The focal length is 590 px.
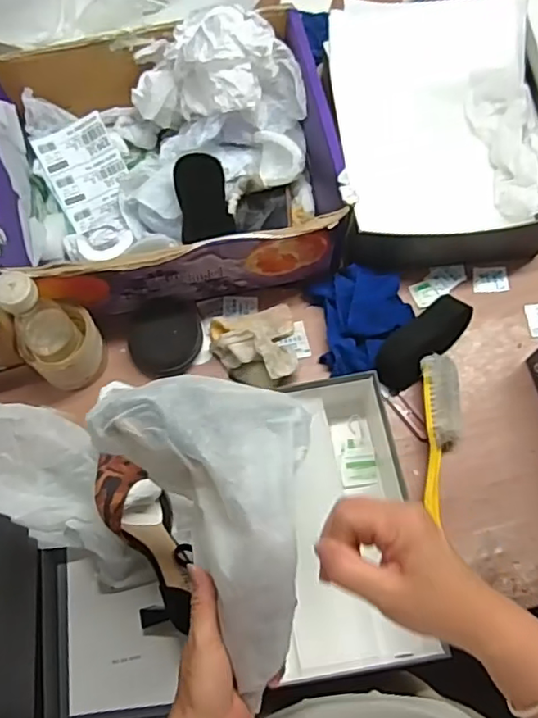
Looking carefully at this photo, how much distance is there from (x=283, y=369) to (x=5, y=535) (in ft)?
1.18

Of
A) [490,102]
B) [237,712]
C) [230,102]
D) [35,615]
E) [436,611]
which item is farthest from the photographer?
[490,102]

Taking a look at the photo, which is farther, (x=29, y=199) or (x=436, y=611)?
(x=29, y=199)

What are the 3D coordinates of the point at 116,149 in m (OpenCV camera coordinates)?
(-0.208, -0.279, 0.813)

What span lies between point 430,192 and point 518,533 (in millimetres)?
439

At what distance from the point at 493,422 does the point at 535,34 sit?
0.49 m

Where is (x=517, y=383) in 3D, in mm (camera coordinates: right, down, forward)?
(308, 35, 744)

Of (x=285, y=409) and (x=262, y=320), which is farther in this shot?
(x=262, y=320)

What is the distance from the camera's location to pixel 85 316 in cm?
68.4

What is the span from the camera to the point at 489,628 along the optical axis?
0.35 meters

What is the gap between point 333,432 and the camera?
70.5cm

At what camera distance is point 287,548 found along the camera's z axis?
0.41 metres

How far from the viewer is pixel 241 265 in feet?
2.35

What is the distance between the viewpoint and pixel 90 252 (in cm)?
72.0

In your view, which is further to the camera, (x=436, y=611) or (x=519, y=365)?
(x=519, y=365)

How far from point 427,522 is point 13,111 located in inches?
27.36

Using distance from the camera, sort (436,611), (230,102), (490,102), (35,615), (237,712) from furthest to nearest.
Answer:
(490,102)
(230,102)
(35,615)
(237,712)
(436,611)

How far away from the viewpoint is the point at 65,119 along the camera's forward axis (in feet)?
2.68

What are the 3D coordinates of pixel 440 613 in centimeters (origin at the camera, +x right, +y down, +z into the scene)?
(10.3, 15.5, 34.5)

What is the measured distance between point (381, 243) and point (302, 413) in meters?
0.40

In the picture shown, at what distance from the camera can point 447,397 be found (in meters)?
0.69

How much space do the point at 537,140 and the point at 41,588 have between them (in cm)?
78.0

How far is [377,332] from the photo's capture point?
73.0 cm
